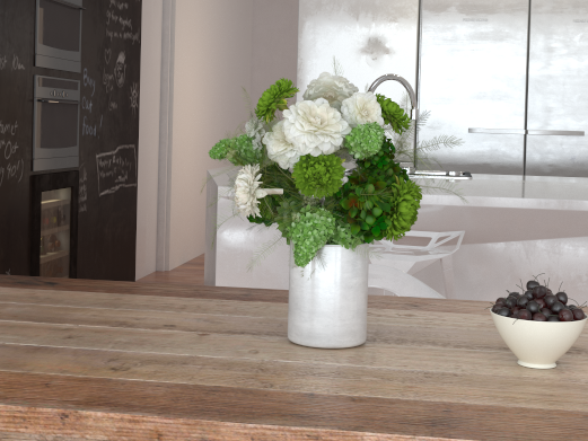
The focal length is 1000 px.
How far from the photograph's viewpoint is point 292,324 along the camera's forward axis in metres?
1.64

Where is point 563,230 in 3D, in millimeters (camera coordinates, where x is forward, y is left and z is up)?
(3315, -890, -32)

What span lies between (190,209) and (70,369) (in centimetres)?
641

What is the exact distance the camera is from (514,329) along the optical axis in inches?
59.2

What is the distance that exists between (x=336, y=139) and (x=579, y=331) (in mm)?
463

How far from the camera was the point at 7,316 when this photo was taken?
1808mm

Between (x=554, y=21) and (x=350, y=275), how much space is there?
3.83 metres

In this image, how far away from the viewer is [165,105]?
7.19m

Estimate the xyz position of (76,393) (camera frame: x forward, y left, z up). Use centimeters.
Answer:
(132, 28, -22)

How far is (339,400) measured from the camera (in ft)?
4.33

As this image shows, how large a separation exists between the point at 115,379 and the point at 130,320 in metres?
0.41

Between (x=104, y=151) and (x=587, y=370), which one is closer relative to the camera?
(x=587, y=370)

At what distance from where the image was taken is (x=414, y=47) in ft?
16.9

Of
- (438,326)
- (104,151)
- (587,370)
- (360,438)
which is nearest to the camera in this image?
(360,438)

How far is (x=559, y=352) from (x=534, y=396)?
0.16m

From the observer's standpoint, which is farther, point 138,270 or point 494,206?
point 138,270

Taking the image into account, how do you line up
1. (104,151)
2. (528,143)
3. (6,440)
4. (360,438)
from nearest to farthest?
(360,438) < (6,440) < (528,143) < (104,151)

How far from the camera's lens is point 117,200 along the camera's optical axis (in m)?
6.07

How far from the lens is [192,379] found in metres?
1.41

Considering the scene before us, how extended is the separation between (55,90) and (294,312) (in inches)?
144

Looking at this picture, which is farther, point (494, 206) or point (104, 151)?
point (104, 151)

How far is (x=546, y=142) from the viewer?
202 inches

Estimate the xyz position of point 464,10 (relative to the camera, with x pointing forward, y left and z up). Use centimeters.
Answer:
(512, -88, 109)
